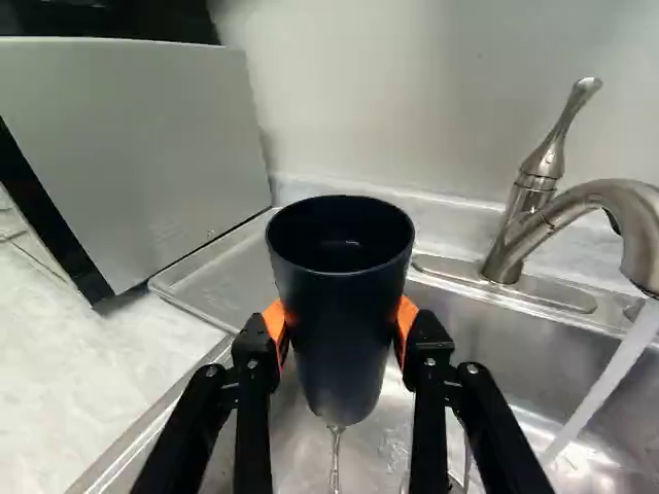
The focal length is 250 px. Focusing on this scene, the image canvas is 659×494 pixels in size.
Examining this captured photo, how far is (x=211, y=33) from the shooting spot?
40.2 centimetres

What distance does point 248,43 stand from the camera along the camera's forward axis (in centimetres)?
48.0

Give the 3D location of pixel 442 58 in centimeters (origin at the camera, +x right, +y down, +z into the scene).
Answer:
(15.6, -29.9, 36.7)

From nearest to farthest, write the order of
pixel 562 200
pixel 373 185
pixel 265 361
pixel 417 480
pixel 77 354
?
pixel 417 480 < pixel 265 361 < pixel 562 200 < pixel 77 354 < pixel 373 185

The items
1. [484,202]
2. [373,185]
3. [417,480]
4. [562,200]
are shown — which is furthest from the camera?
[373,185]

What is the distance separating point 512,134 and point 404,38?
0.223 metres

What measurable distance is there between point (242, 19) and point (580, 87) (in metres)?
0.559

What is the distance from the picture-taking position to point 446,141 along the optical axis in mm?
422

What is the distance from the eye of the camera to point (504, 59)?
13.31 inches

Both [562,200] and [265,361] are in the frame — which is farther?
[562,200]

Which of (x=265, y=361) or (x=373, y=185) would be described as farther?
(x=373, y=185)

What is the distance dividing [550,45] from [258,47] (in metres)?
0.482

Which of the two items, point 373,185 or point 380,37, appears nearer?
point 380,37

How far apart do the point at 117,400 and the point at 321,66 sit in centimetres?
58.1

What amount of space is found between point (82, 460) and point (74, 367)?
13.4 centimetres

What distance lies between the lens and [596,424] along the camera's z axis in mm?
356

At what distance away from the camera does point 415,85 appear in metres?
0.401

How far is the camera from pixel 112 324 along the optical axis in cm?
35.4

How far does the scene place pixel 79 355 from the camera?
32.0 centimetres

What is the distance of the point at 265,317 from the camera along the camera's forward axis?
14.9 cm

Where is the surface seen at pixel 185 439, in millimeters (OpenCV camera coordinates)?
(-57, 69, 91)

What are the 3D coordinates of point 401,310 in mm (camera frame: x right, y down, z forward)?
(40, 34, 157)

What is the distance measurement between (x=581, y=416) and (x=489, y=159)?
36.7 centimetres
